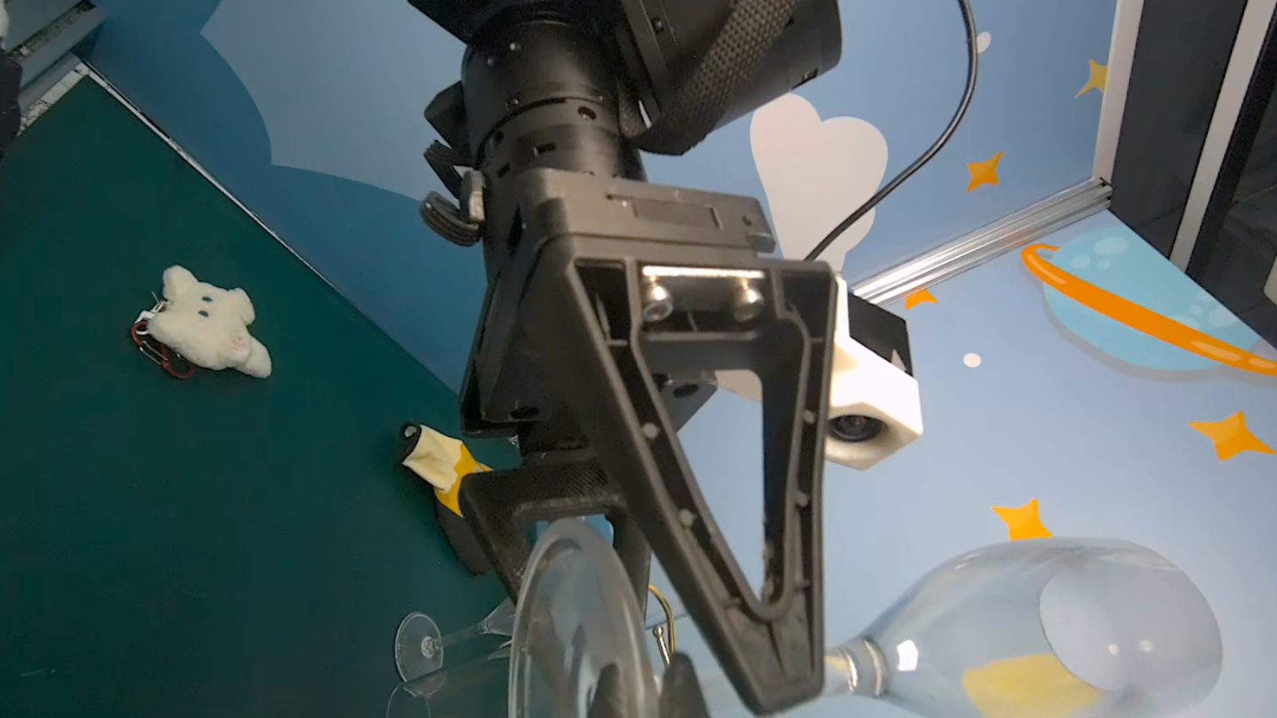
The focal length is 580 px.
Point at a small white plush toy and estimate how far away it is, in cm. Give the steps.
Location: (203, 318)
Opposite edges: (201, 366), (229, 290)
Span in the image = √((229 - 201)² + (366 - 290)²) = 81 px
Actual span ≈ 6.5 cm
Distance from the camera = focal length × actual span / span in the image = 580 × 6.5 / 81 = 46.5 cm
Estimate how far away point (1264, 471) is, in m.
0.586
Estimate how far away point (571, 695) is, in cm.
12.6
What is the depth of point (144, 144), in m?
0.522
